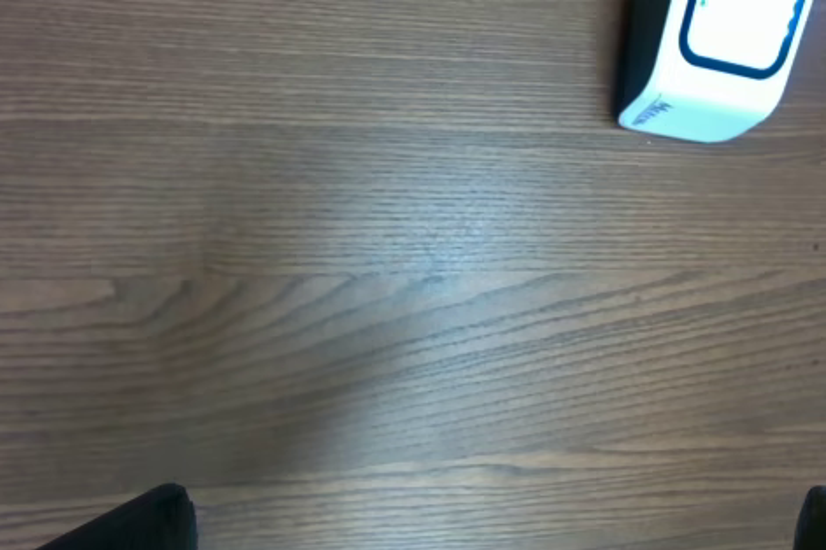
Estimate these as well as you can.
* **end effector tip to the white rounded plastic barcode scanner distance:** 325 mm.
